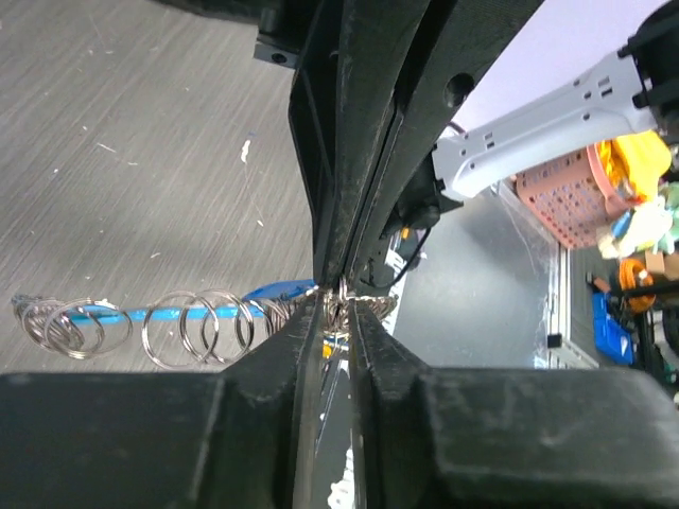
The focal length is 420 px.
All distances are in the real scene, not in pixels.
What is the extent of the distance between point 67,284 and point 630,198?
90.0 centimetres

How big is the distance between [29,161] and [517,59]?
0.693 m

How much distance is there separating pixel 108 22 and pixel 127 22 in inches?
0.81

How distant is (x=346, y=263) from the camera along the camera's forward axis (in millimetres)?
149

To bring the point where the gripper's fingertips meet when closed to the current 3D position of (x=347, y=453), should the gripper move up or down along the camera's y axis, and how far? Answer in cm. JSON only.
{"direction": "down", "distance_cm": 20.5}

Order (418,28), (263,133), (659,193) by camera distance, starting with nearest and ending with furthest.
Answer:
1. (418,28)
2. (263,133)
3. (659,193)

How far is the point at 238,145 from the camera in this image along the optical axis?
496mm

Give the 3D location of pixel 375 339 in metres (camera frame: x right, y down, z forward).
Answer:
(0.009, 0.021, 0.104)

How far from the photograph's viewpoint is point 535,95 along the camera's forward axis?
28.76 inches

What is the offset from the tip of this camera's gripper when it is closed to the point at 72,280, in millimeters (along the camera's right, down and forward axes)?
(-227, 4, 205)

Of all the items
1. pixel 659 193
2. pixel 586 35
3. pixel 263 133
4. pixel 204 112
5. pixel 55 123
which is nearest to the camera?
pixel 55 123

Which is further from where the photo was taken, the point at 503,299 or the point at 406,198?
the point at 503,299

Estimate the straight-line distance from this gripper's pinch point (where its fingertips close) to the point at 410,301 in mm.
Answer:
464

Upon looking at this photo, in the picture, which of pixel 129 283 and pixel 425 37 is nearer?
pixel 425 37

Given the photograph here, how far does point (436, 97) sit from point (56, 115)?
1.317 ft

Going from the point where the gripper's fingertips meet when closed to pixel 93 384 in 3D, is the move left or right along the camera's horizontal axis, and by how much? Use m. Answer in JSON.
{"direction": "left", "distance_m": 0.018}

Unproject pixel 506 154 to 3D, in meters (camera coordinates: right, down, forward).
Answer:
(0.164, -0.101, 0.408)

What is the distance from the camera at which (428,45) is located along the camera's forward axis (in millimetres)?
111

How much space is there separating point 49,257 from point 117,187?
0.292 feet

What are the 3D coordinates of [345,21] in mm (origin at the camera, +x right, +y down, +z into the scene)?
(1, -60, 106)

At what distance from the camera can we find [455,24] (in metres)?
0.106

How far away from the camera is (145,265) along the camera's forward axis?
394 millimetres

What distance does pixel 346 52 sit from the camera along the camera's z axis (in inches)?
4.34

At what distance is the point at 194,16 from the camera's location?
19.97 inches

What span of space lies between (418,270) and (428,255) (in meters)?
0.038

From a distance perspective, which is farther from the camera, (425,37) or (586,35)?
(586,35)

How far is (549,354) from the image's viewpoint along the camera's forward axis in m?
0.790
